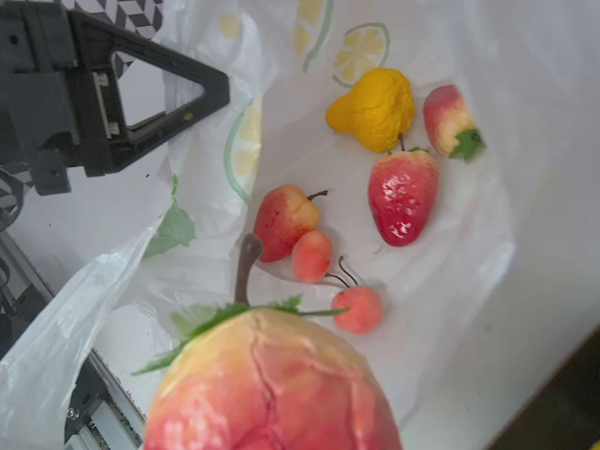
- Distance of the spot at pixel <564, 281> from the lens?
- 296 mm
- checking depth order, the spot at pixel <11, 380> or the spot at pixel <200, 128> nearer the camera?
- the spot at pixel <11, 380>
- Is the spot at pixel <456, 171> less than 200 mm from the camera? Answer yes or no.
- no
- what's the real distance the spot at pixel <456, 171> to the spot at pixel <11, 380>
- 349 mm
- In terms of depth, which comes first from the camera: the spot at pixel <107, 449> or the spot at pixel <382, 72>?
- the spot at pixel <107, 449>
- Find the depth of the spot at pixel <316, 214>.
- 364 mm
